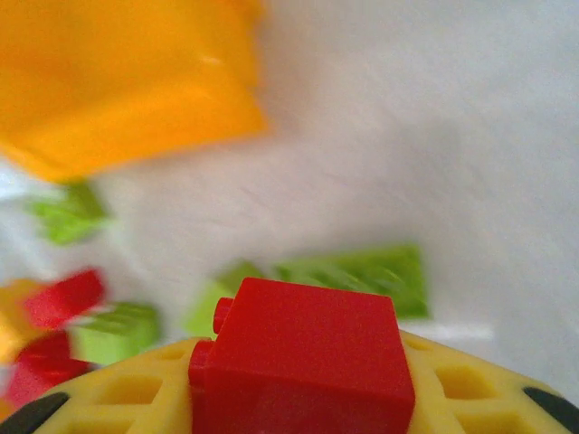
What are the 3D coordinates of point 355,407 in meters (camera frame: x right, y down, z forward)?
(0.011, 0.030, 0.056)

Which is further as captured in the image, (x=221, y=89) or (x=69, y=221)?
(x=69, y=221)

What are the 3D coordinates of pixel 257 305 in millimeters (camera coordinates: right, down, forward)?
(-6, 18, 74)

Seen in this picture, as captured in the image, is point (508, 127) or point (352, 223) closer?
point (508, 127)

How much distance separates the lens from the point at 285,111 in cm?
16.2

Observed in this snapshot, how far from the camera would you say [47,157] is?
0.516ft

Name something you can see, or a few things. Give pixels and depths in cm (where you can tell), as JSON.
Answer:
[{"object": "orange bin", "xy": [118, 90]}, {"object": "red lego", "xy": [303, 347], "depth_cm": 6.3}]

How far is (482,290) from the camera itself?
147 mm

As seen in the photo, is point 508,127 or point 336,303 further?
point 508,127

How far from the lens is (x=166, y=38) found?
0.171 m

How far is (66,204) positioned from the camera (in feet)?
0.624

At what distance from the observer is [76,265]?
0.735 ft

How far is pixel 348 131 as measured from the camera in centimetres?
15.4

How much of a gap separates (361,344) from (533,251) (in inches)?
4.38

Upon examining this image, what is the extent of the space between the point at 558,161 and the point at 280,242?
11.7 centimetres

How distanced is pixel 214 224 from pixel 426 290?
10.6 cm

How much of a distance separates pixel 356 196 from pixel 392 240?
2.4 cm

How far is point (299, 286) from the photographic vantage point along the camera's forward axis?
81 millimetres
